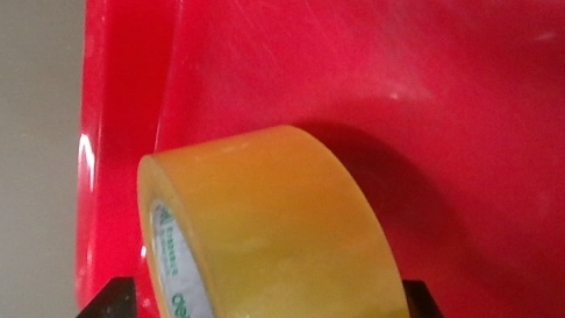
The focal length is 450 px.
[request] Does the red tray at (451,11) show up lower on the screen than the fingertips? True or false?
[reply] False.
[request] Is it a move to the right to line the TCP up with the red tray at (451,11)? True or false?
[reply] True.
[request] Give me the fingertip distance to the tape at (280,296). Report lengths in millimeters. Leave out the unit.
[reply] 52
